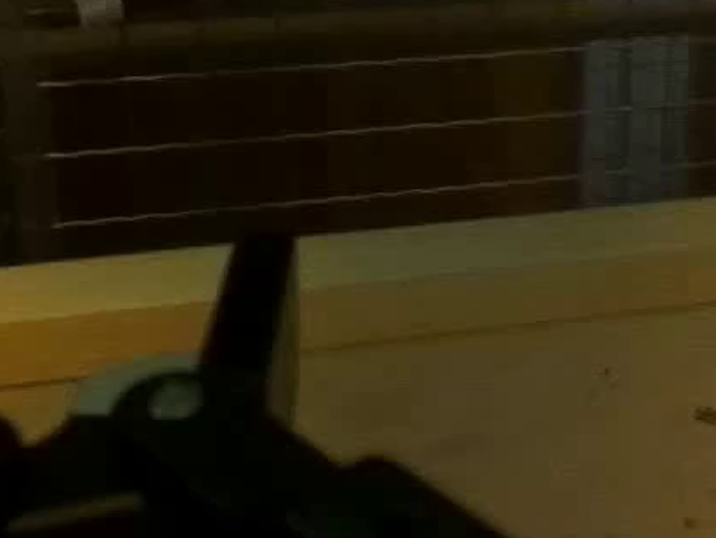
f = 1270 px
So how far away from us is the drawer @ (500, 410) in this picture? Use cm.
31.0 cm.
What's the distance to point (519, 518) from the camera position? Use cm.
32.2 cm.
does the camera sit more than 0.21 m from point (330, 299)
Yes.
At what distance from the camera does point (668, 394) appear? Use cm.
32.1 cm.
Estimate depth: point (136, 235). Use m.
0.615 m.
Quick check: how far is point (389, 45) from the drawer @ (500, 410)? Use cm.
31.3 cm.
